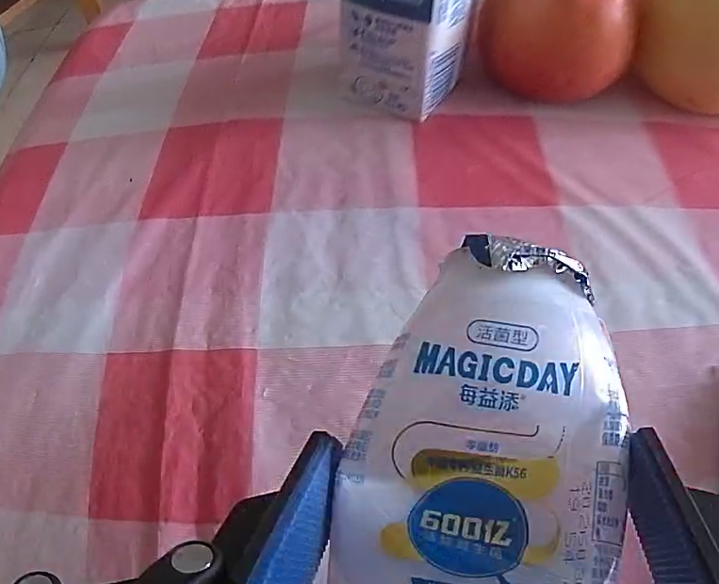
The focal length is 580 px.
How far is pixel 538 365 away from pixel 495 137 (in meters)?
0.157

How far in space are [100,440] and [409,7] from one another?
186 millimetres

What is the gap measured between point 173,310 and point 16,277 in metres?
0.080

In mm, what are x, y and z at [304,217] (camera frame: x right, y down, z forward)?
(-21, -28, 217)

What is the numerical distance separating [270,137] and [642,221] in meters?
0.160

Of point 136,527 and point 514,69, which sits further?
point 514,69

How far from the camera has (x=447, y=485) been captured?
9.7 cm

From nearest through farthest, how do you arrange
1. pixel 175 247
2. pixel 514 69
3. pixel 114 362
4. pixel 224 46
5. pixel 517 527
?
1. pixel 517 527
2. pixel 114 362
3. pixel 175 247
4. pixel 514 69
5. pixel 224 46

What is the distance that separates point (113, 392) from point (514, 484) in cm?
13.8

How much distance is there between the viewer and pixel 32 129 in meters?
0.264

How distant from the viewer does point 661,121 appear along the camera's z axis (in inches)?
9.69

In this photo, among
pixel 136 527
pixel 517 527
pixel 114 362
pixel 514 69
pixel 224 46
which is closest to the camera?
pixel 517 527

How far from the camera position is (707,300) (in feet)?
0.618

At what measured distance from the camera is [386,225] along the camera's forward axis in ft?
0.700

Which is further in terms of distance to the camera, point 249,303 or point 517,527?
point 249,303

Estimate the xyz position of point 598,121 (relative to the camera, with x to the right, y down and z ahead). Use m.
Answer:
(0.109, -0.081, 0.246)

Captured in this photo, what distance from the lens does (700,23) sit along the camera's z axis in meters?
0.206

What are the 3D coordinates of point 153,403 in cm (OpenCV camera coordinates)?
(-6.8, 3.5, 17.7)

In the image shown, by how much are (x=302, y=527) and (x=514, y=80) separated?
0.219 m

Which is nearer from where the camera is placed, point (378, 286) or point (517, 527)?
point (517, 527)

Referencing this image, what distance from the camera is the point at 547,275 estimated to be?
0.120 meters

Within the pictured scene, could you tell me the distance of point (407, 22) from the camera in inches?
8.15

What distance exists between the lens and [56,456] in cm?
16.8
